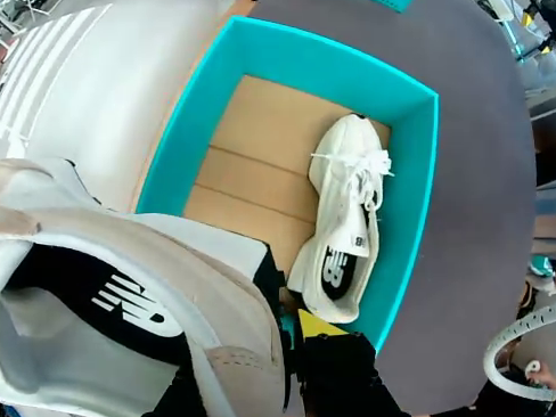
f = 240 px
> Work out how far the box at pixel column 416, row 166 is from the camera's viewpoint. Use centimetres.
That's 27.6 cm.
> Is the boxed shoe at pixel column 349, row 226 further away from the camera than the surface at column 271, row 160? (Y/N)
N
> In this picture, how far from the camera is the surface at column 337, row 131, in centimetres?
Roughly 31.5 cm from the viewpoint.
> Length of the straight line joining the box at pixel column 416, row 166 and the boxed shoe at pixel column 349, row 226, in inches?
Straight line: 5.0 in.
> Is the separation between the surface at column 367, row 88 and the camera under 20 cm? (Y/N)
N
